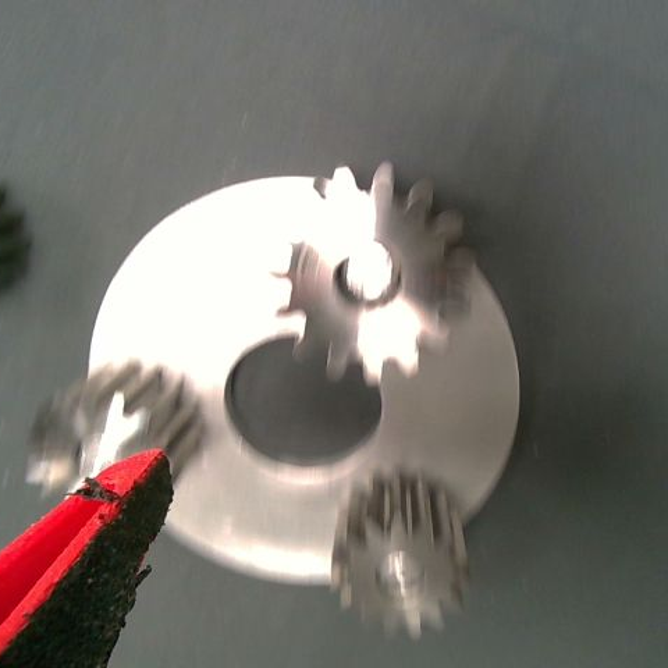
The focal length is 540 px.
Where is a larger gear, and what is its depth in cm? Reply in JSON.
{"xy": [377, 274], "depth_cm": 13.2}
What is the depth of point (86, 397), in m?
0.148
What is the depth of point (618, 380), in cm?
18.1
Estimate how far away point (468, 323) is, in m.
0.168
